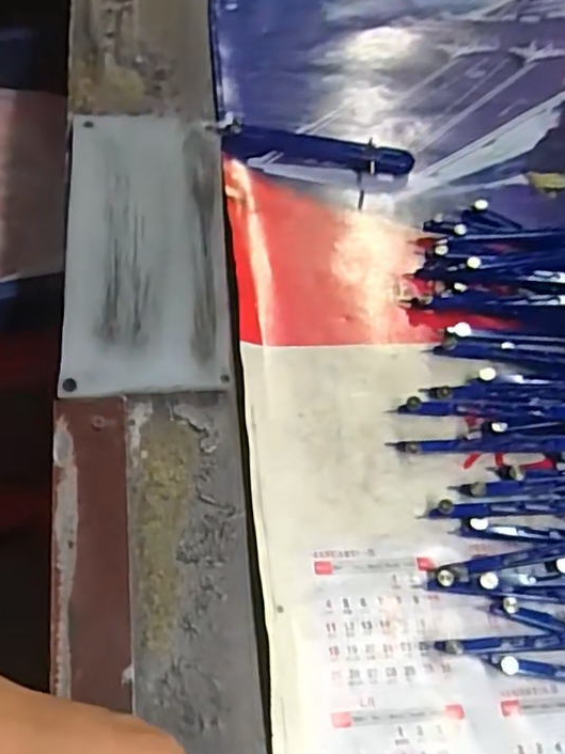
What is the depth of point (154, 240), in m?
0.384
